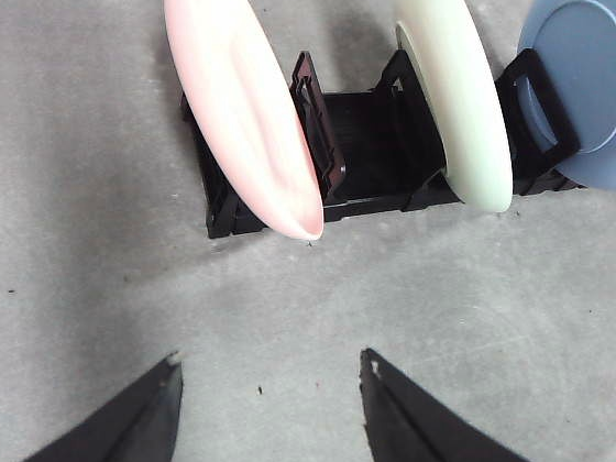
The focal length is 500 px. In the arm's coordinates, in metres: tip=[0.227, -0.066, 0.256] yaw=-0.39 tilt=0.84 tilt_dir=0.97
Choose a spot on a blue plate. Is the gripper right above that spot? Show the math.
Blue plate: pixel (570, 25)
Spot straight below the gripper: (191, 448)
Offset right in the image ≈ 0.268 m
Offset up in the image ≈ 0.309 m
Image right, in the arm's axes = (cos(yaw), sin(yaw)) = (cos(-0.39), sin(-0.39)) = (0.925, -0.380)
Image up, in the arm's axes = (-sin(yaw), cos(yaw)) = (0.380, 0.925)
Move = offset right × image right + offset up × image up = 0.268 × (0.925, -0.380) + 0.309 × (0.380, 0.925) = (0.365, 0.184) m
Target = tip + move = (0.227, -0.066) + (0.365, 0.184) = (0.592, 0.118) m
Distance to move = √(0.365² + 0.184²) = 0.409 m
Lined up (within 0.02 m)? 0.409 ≥ 0.02, so no
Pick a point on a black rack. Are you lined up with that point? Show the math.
Black rack: pixel (375, 142)
Spot straight below the gripper: (191, 448)
Offset right in the image ≈ 0.142 m
Offset up in the image ≈ 0.253 m
Image right, in the arm's axes = (cos(yaw), sin(yaw)) = (cos(-0.39), sin(-0.39)) = (0.925, -0.380)
Image up, in the arm's axes = (-sin(yaw), cos(yaw)) = (0.380, 0.925)
Move = offset right × image right + offset up × image up = 0.142 × (0.925, -0.380) + 0.253 × (0.380, 0.925) = (0.227, 0.180) m
Target = tip + move = (0.227, -0.066) + (0.227, 0.180) = (0.454, 0.114) m
Distance to move = √(0.227² + 0.180²) = 0.290 m
Lined up (within 0.02 m)? 0.290 ≥ 0.02, so no
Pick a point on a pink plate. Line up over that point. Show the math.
Pink plate: pixel (218, 65)
Spot straight below the gripper: (191, 448)
Offset right in the image ≈ -0.013 m (as if seen from straight overhead; perspective puts the point's pixel right of the landing spot)
Offset up in the image ≈ 0.161 m
Image right, in the arm's axes = (cos(yaw), sin(yaw)) = (cos(-0.39), sin(-0.39)) = (0.925, -0.380)
Image up, in the arm's axes = (-sin(yaw), cos(yaw)) = (0.380, 0.925)
Move = offset right × image right + offset up × image up = -0.013 × (0.925, -0.380) + 0.161 × (0.380, 0.925) = (0.049, 0.154) m
Target = tip + move = (0.227, -0.066) + (0.049, 0.154) = (0.276, 0.088) m
Distance to move = √(0.049² + 0.154²) = 0.162 m
Lined up already (within 0.02 m)? 0.162 ≥ 0.02, so no
